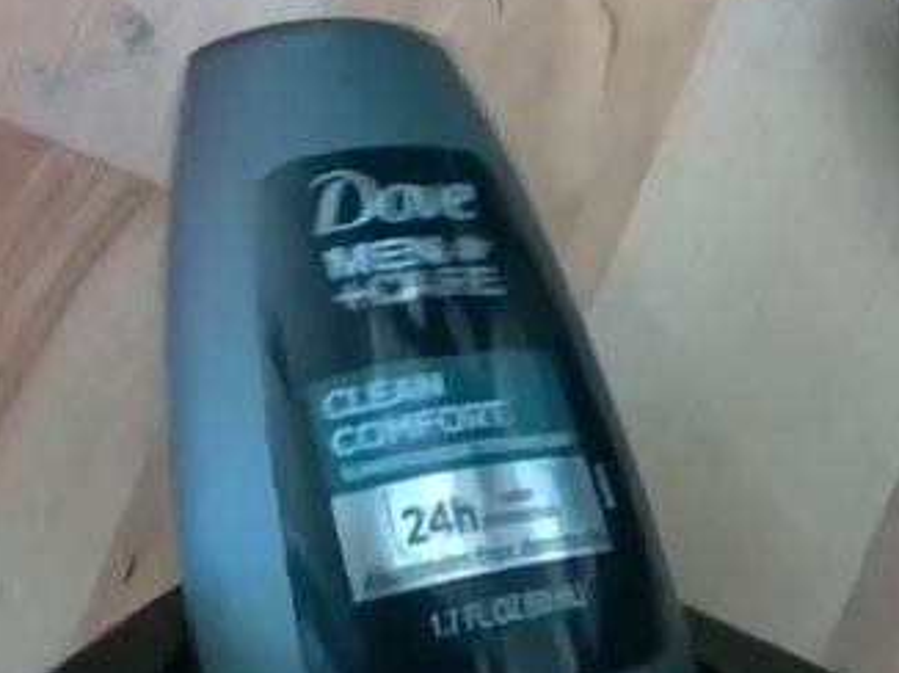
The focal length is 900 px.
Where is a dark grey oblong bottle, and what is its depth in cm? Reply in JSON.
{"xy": [437, 633], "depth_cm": 7.3}
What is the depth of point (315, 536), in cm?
7.6
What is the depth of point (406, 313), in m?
0.079
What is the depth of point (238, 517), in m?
0.079
